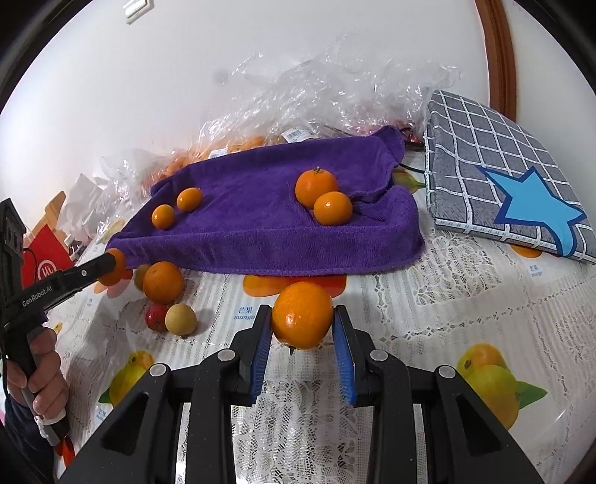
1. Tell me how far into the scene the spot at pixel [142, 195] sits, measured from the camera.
366 millimetres
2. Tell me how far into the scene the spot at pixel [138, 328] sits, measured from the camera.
164 millimetres
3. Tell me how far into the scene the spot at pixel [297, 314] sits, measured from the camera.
105 millimetres
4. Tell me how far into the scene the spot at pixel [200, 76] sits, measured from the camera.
360 millimetres
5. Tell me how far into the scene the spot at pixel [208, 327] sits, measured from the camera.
157 millimetres
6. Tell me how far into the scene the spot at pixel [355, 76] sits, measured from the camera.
268 millimetres
